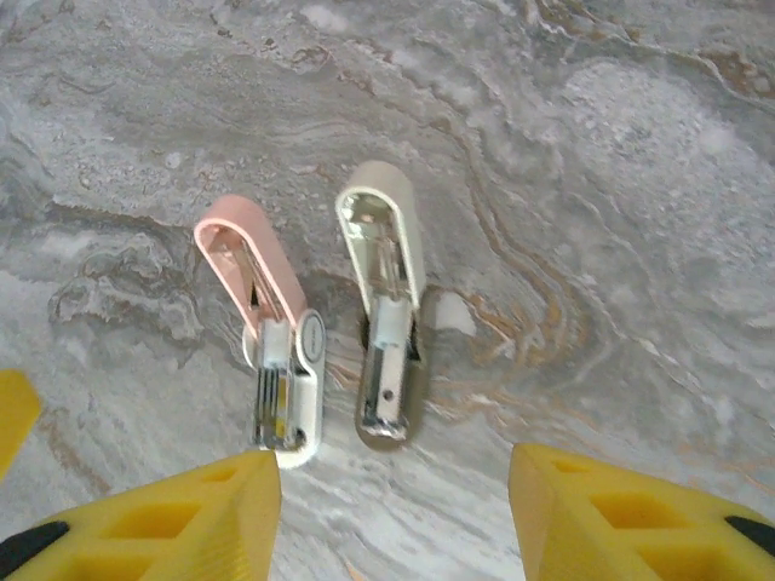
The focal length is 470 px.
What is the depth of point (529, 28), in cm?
22.1
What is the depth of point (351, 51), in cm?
24.7
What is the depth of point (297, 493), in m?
0.202
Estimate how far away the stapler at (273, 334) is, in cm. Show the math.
Physical size ~ 11.2 cm
Opposite edges: (234, 194), (309, 457)
Size in the image = sqrt((309 - 234)**2 + (457 - 194)**2) = 273 px
Distance = focal length * physical size / size in the image = 470 * 11.2 / 273 = 19.3 cm
